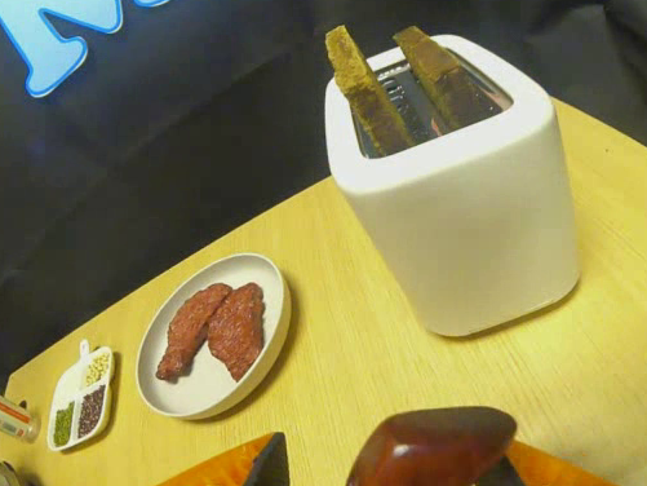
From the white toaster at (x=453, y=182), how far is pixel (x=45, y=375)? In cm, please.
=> 75.0 centimetres or so.
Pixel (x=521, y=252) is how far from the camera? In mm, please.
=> It's roughly 202 millimetres from the lens.
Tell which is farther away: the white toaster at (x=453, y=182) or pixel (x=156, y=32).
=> Pixel (x=156, y=32) is deeper.
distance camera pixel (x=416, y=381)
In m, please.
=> Approximately 0.259 metres.
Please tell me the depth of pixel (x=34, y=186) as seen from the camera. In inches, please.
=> I'd estimate 20.3 inches.
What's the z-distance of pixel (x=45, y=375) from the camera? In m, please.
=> About 0.579 metres from the camera.
